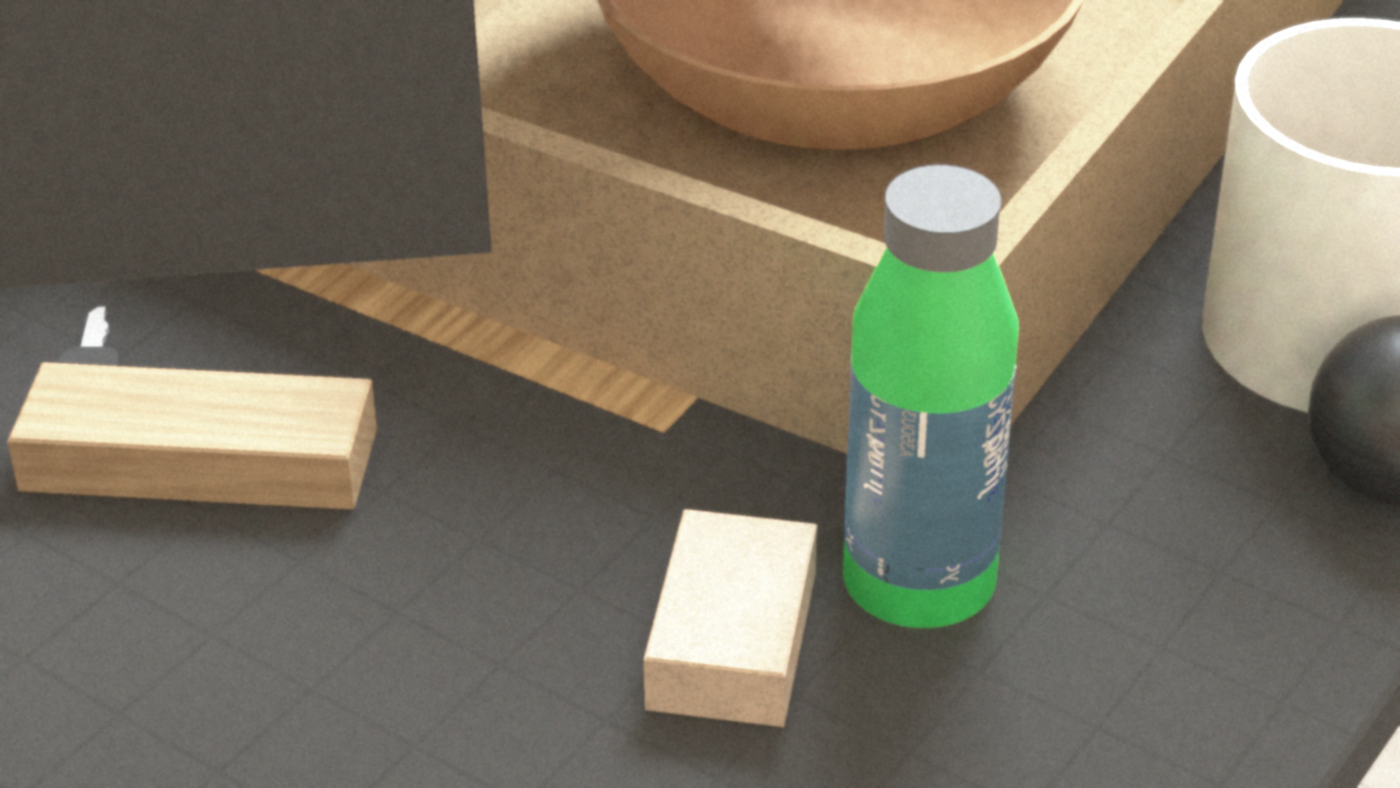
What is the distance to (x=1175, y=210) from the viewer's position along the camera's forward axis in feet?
3.024

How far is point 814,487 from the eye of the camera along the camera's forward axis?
2.677 ft

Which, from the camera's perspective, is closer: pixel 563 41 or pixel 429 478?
pixel 429 478

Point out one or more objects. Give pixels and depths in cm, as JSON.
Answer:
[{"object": "bottle", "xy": [930, 405], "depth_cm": 71.6}, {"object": "block", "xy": [194, 435], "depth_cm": 80.3}]

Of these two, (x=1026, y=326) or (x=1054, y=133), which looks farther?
(x=1054, y=133)

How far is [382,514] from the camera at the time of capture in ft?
2.651

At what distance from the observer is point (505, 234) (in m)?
0.854

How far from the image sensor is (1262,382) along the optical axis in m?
0.845

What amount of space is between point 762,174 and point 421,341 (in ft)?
0.471

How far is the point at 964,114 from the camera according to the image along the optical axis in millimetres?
912

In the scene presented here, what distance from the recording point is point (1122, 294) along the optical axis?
0.889 metres

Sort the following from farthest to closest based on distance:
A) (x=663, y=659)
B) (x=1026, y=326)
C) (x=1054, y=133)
(x=1054, y=133)
(x=1026, y=326)
(x=663, y=659)

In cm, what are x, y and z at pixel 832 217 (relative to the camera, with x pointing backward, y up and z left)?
(-91.8, 6.1, -4.5)

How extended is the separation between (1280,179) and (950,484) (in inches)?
6.00

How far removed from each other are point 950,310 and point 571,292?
184 mm

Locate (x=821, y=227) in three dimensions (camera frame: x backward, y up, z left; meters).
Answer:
(-0.792, 0.049, -0.036)

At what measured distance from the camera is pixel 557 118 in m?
0.966

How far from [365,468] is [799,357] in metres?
0.137
